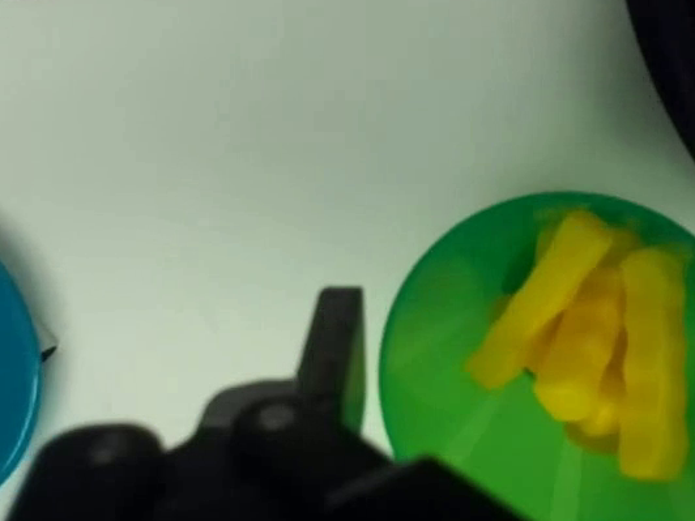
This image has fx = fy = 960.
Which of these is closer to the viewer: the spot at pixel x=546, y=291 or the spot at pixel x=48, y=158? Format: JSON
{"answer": "spot at pixel x=546, y=291"}
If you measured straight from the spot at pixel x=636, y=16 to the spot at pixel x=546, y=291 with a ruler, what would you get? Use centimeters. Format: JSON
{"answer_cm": 7}
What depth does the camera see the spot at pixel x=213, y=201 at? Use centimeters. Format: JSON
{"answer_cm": 29}
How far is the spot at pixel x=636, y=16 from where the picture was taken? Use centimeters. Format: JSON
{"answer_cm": 22}
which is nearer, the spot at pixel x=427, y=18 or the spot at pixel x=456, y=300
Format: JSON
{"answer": "spot at pixel x=456, y=300"}
